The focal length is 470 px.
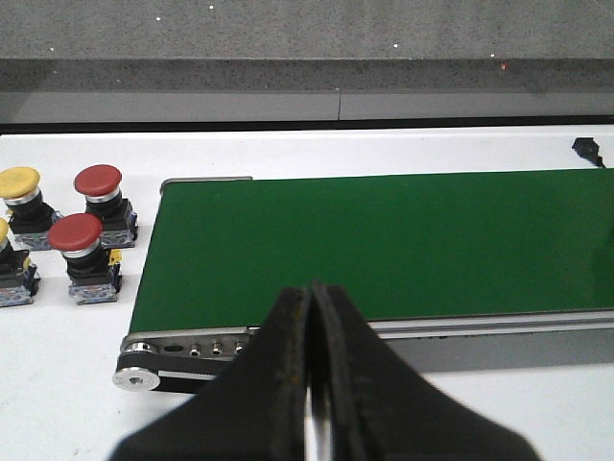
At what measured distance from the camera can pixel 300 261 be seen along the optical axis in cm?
34.6

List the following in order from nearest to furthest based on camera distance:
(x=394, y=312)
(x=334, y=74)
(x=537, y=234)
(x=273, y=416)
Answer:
(x=273, y=416), (x=394, y=312), (x=537, y=234), (x=334, y=74)

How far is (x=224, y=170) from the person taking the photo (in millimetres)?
531

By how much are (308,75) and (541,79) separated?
274 mm

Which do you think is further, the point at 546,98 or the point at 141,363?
the point at 546,98

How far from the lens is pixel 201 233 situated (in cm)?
36.6

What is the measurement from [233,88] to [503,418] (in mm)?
424

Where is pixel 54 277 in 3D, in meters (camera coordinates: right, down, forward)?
(-0.223, 0.060, 0.416)

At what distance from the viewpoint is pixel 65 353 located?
362mm

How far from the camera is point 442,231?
372mm

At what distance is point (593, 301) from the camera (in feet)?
1.07

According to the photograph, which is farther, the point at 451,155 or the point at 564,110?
the point at 564,110

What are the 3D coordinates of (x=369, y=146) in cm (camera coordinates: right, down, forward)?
(7.5, -7.6, 57.0)

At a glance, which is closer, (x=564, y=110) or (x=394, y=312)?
(x=394, y=312)

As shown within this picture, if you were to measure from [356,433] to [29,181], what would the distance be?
41.4 centimetres

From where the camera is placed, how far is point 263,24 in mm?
591

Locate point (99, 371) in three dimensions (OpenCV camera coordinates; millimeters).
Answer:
(-155, 120, 353)

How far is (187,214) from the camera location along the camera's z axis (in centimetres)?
38.0

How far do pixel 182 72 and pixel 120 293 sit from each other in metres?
0.26

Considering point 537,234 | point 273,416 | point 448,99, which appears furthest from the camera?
point 448,99

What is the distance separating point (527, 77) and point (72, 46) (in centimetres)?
52.3

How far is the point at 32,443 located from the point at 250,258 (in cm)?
18.8

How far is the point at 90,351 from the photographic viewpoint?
14.33 inches
